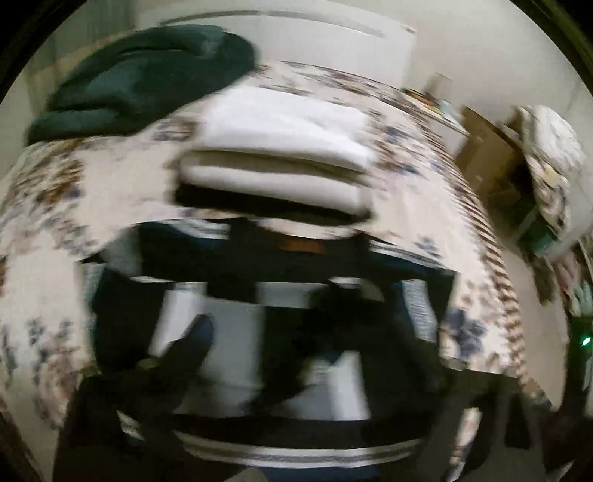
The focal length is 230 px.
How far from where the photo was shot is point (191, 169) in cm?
25.9

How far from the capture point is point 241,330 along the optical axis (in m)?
0.212

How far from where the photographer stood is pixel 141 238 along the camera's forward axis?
0.247m

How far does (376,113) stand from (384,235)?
21.04 inches

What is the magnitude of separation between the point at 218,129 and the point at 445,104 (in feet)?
5.177

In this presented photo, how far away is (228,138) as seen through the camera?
23.4 cm

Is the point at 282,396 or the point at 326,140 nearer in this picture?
the point at 282,396

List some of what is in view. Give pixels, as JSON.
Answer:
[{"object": "dark green folded cloth", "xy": [147, 76]}, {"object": "floral blanket", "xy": [54, 207]}]

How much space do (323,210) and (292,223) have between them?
0.175 feet

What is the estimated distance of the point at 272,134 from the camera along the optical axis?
0.795 feet

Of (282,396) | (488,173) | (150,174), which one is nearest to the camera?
(282,396)

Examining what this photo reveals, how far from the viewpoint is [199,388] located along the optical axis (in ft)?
0.553

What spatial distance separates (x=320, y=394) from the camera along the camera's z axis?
0.575ft

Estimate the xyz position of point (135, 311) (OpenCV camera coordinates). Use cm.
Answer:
(-17.7, 7.5, 19.6)

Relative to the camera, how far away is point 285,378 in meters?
0.185

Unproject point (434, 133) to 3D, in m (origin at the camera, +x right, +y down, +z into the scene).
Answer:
(0.523, -0.418, 0.687)

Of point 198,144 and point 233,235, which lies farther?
point 233,235

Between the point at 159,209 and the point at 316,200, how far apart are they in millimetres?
233
